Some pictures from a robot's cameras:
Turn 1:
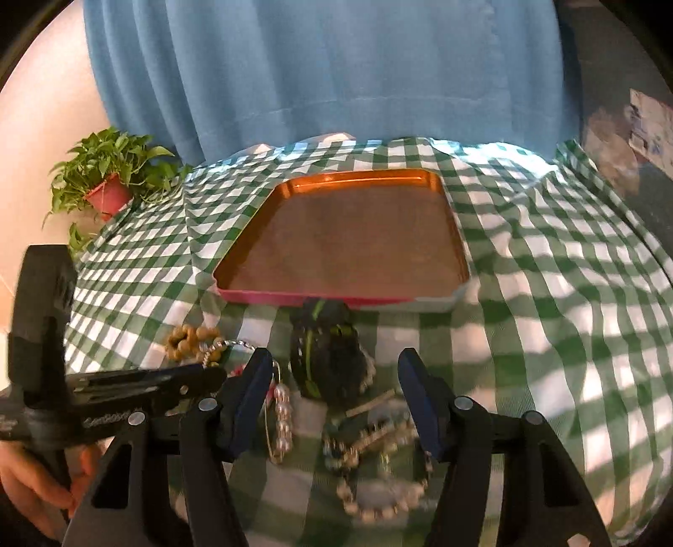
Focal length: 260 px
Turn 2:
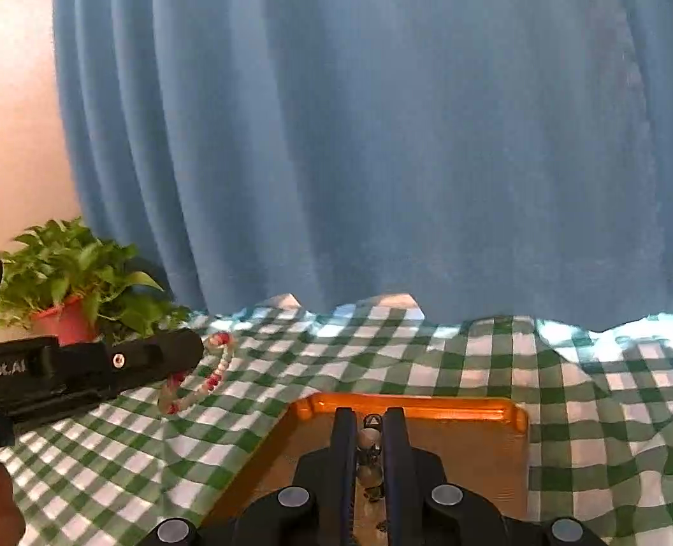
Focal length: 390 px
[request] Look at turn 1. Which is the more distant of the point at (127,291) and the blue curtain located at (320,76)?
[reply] blue curtain located at (320,76)
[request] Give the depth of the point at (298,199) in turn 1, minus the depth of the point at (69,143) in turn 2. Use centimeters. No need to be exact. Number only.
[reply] -39
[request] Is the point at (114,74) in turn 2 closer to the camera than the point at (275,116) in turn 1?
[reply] no
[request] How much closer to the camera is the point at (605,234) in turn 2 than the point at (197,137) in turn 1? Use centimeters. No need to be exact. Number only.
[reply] 18
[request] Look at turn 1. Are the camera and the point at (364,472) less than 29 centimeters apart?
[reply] yes
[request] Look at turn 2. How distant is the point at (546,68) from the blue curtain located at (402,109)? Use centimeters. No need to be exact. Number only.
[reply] 18
